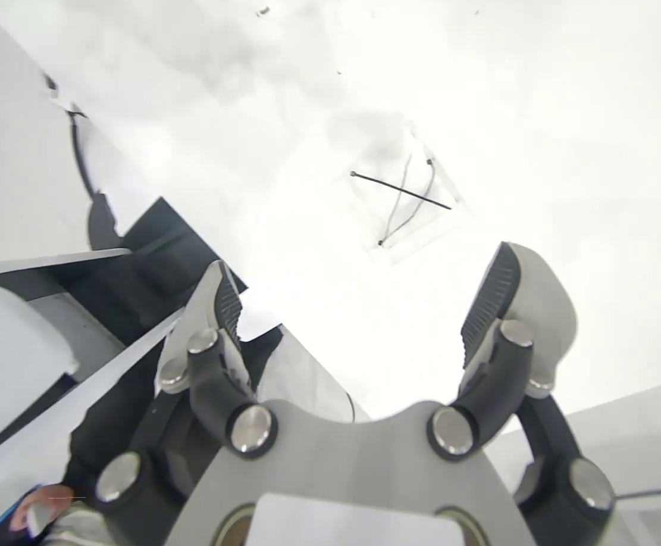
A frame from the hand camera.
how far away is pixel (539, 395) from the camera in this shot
0.067 metres
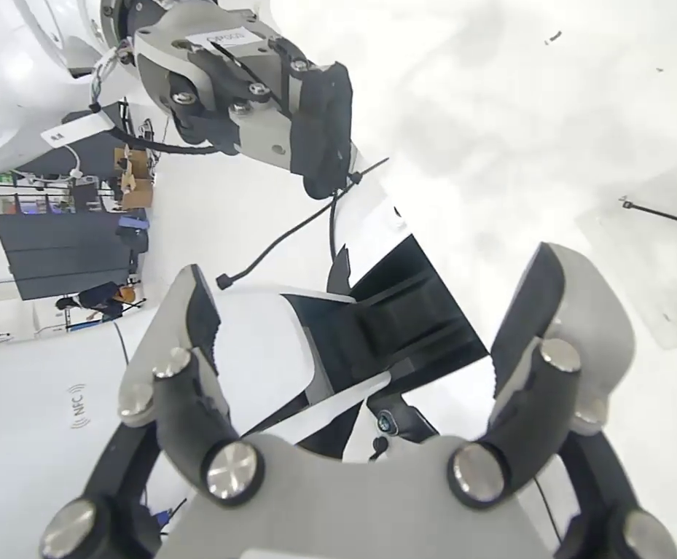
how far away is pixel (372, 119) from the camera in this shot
0.377 metres
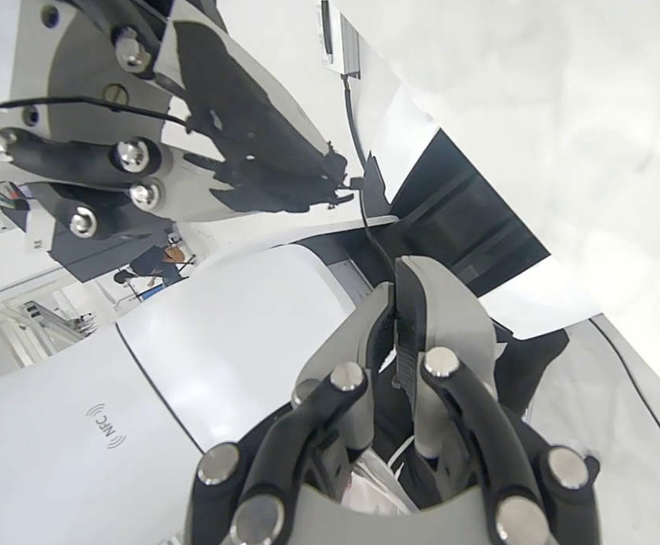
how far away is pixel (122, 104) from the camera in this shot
0.163 metres
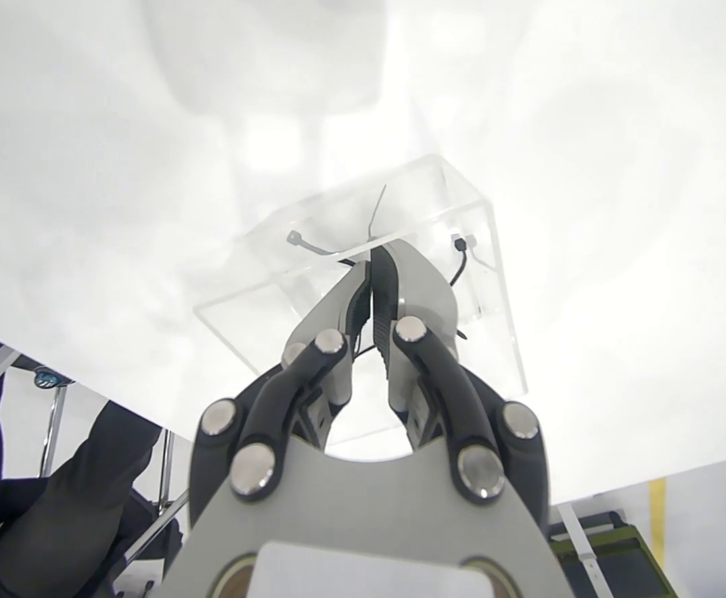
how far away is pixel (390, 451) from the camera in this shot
0.249 metres
